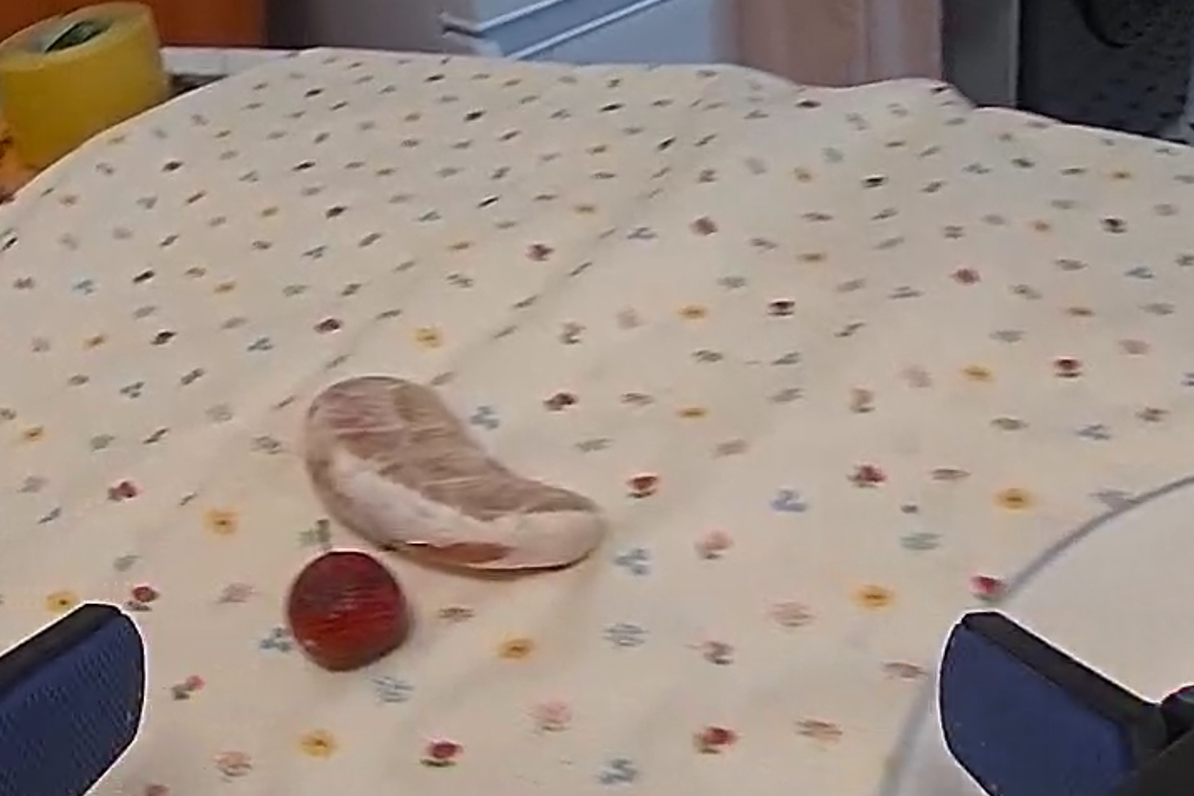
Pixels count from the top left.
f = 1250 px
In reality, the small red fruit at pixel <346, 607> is 2.5 cm wide.
